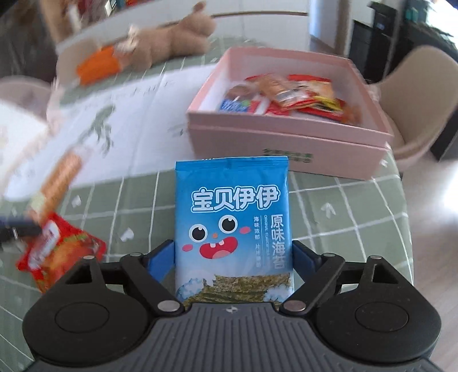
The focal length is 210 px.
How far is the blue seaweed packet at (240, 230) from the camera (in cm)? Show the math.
Actual span ≈ 6.9 cm
Edge pixels: (175, 233), (290, 229)
Apparent span = √((290 - 175)² + (233 - 229)²) = 115 px
Distance = focal length · actual span / apparent span = 210 · 6.9 / 115 = 12.6 cm
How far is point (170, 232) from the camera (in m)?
0.193
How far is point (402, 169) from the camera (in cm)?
61.9
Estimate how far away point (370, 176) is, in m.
0.196
